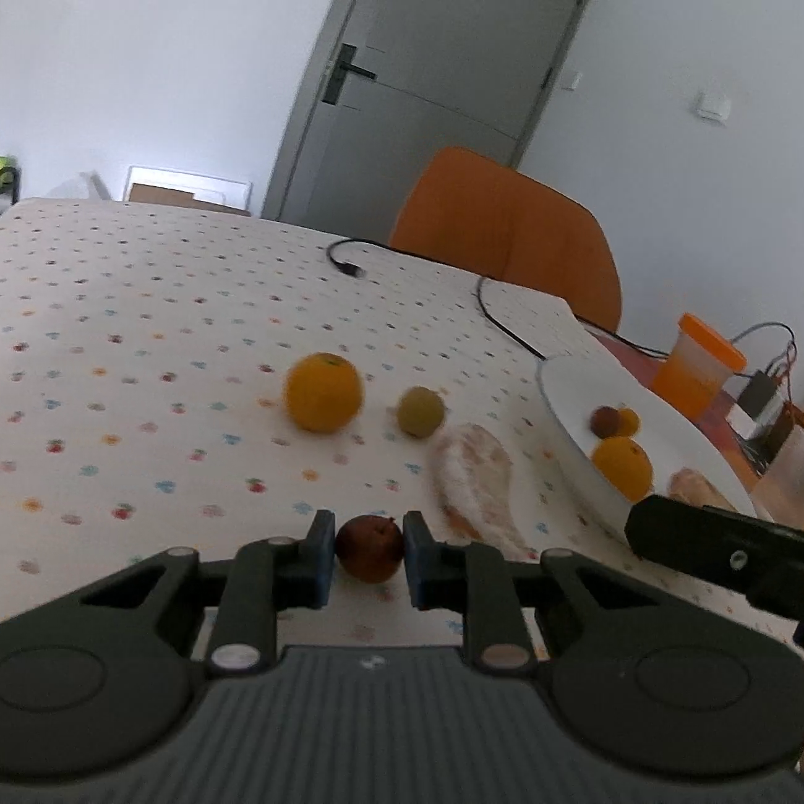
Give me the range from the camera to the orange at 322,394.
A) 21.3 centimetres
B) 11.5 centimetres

A

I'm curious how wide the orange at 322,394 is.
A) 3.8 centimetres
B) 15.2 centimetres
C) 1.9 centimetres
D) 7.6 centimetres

A

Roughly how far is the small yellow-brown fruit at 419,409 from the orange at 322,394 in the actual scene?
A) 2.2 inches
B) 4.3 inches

A

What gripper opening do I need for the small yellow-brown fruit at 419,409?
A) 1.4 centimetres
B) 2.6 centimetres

B

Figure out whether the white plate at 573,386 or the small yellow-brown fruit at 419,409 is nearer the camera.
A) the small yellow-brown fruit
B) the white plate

A

